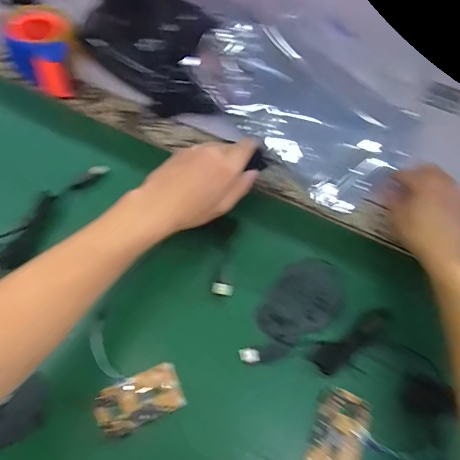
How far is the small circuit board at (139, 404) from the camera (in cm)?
38.8
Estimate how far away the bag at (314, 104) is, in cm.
53.6
